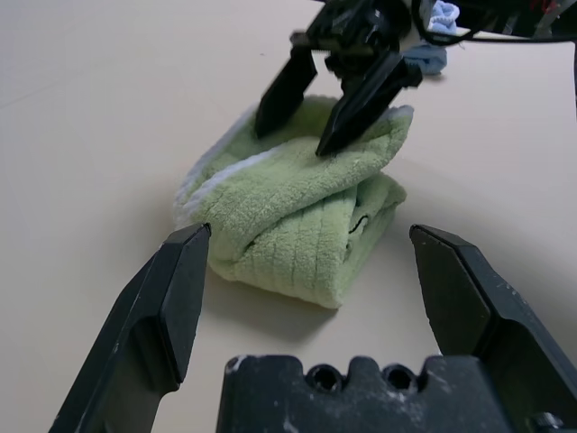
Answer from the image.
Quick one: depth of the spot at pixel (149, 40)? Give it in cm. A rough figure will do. 56 centimetres
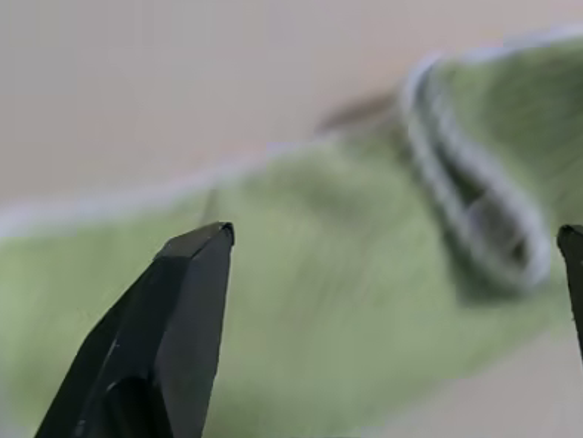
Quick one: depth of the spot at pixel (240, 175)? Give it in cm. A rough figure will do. 25 centimetres
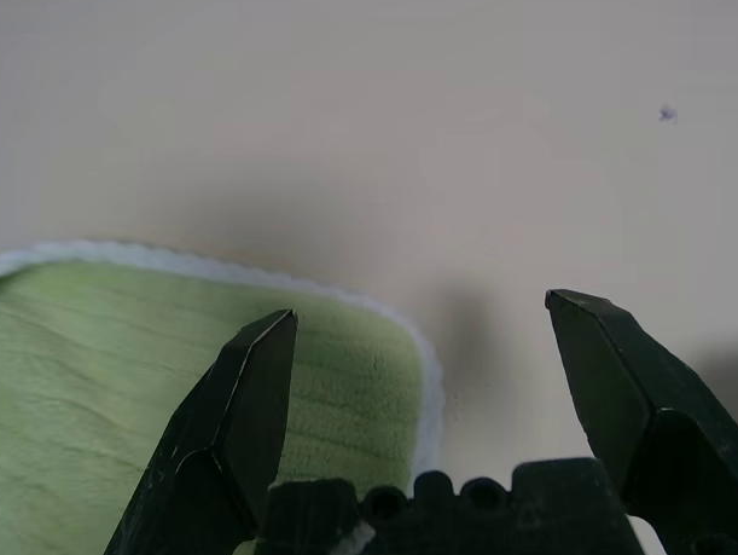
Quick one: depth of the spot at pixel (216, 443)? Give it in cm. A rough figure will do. 8 centimetres
